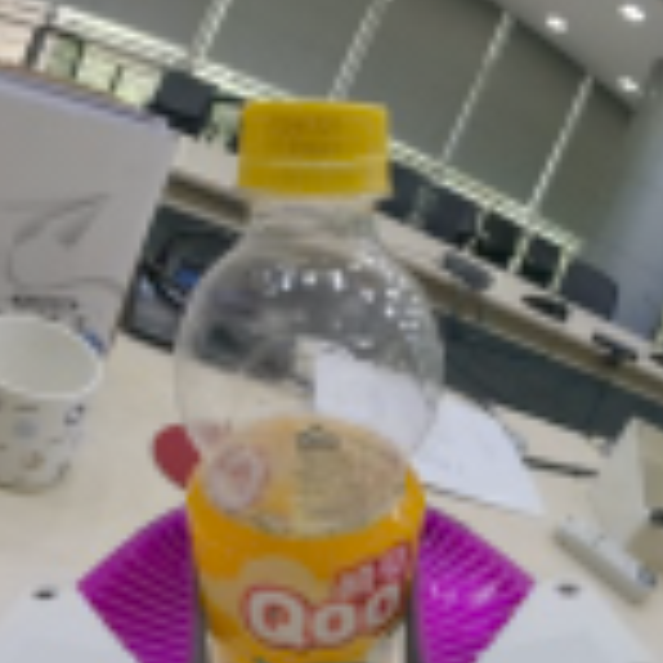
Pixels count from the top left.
How far would I have to move to get from the cup located at (28,395) to pixel (479,22) in a straight line? (in m) approx. 6.04 m
Please report the distance between the lens and the cup located at (28,395). (in m) approx. 0.28 m
Give the range difference of pixel (543,222) relative to pixel (260,61). (in m) approx. 1.72 m
Need the closer of pixel (511,209) and pixel (312,479) to the camera. pixel (312,479)
Estimate the camera's range to pixel (621,485). (in m) approx. 0.63 m
From where the camera stands, is pixel (479,22) or pixel (189,183) closer? pixel (189,183)
